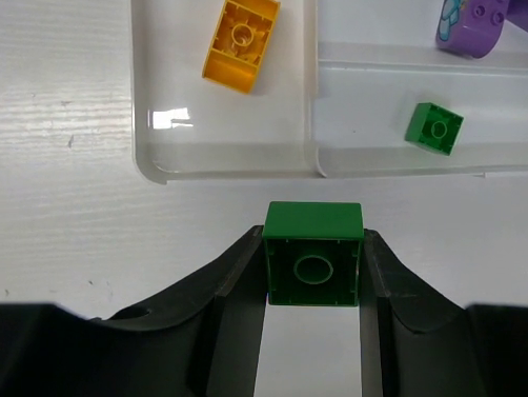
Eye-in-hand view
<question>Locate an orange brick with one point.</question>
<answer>[241, 37]</answer>
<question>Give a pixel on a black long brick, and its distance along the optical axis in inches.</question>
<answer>I can't spot any black long brick.</answer>
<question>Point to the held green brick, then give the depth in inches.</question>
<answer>[312, 238], 5 inches</answer>
